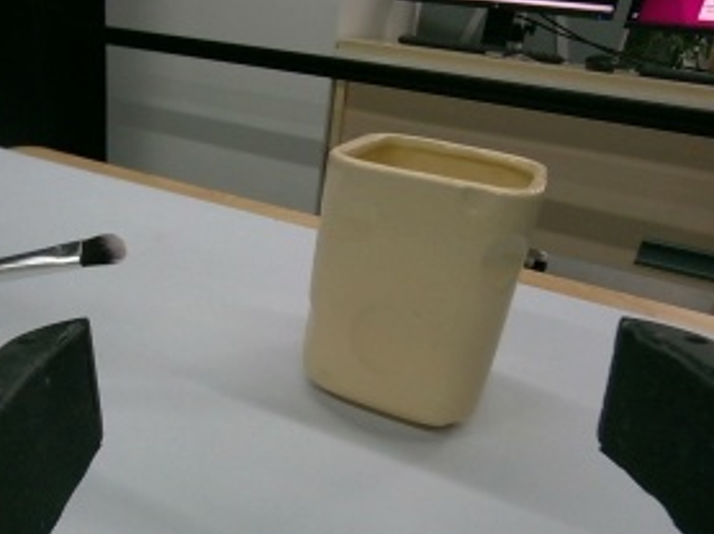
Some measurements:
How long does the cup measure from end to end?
Estimated 0.130 meters.
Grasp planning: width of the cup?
Best guess: 0.078 meters.
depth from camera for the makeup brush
Looks like 0.179 meters.
